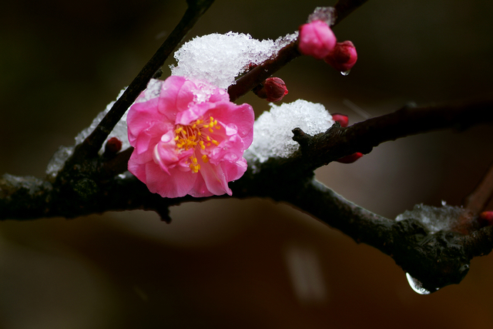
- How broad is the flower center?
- 1.0 cm
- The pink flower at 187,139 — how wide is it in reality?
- 2.6 cm
